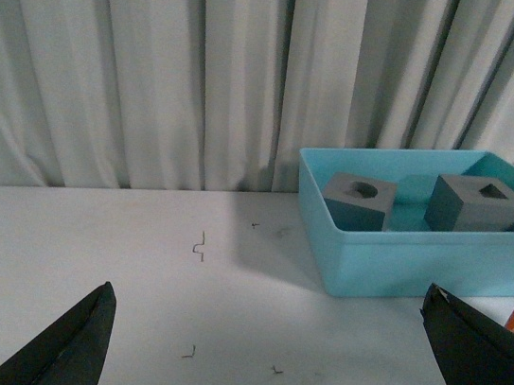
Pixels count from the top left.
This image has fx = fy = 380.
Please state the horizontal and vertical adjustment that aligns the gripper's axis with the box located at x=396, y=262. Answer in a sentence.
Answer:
The in-plane displacement from the gripper axis to the box located at x=396, y=262 amounts to 181 mm right and 193 mm down.
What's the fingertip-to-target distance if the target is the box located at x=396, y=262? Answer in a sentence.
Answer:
I estimate 368 mm.
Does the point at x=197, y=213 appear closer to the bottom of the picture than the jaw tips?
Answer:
No.
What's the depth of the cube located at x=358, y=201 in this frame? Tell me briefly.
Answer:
About 491 mm from the camera.
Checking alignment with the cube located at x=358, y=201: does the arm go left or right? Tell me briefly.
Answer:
From what I can see, right.
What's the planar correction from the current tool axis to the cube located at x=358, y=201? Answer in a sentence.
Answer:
It's 163 mm right and 168 mm down in the gripper's frame.
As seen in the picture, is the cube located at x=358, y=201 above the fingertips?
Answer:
Yes.
